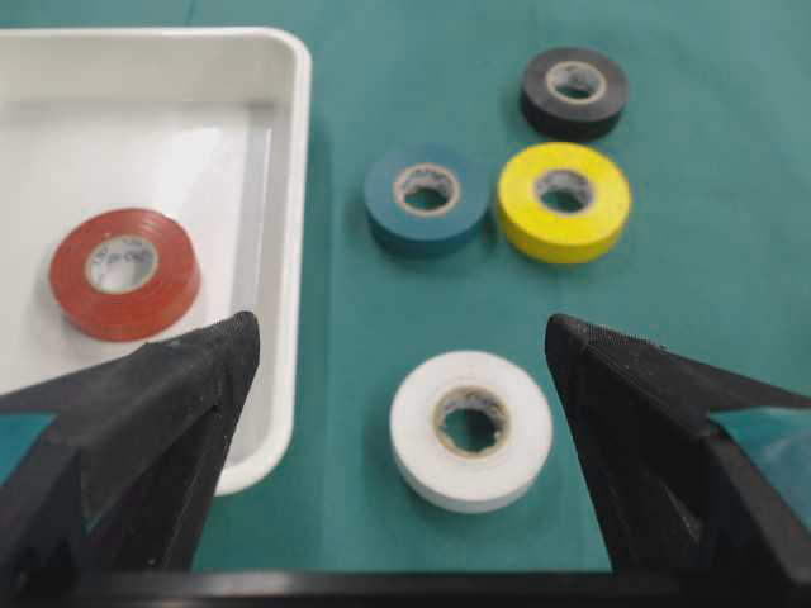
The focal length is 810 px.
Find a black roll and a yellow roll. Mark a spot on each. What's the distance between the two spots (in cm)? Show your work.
Black roll: pixel (573, 88), depth ~ 53.0 cm
Yellow roll: pixel (553, 234), depth ~ 45.1 cm
Offset across the image ~ 10.7 cm
Depth offset = 53.0 - 45.1 = 7.9 cm
Total distance = sqrt(offset across the image**2 + depth offset**2) = sqrt(10.7**2 + 7.9**2) = 13.3 cm
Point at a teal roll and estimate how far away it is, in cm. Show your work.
Location: (409, 228)
Opposite edges: (365, 200), (488, 200)
Apparent size = 488 - 365 = 123 px
Actual size ~ 7.0 cm
Depth = focal length * actual size / apparent size = 810 * 7.0 / 123 = 46.1 cm
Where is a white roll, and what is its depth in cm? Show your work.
Location: (463, 481)
Opposite edges: (390, 431), (551, 431)
Apparent size = 551 - 390 = 161 px
Actual size ~ 7.7 cm
Depth = focal length * actual size / apparent size = 810 * 7.7 / 161 = 38.7 cm
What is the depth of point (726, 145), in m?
0.517
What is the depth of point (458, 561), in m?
0.374
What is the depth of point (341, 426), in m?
0.410
